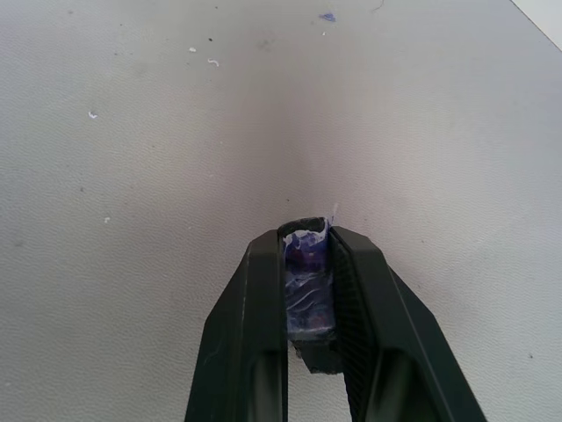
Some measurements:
direct distance pixel (x=298, y=75)–pixel (x=150, y=301) (inches) = 4
measured depth of pixel (x=14, y=395) (inches) = 3
pixel (x=195, y=197) distance from lens (inches) = 4
lens-to-pixel (x=149, y=202) distance (inches) = 4
estimated depth of pixel (x=416, y=112) (inches) = 5
depth order pixel (x=150, y=301) vs pixel (x=298, y=75) - farther = pixel (x=298, y=75)
depth of pixel (x=193, y=301) (inches) = 4
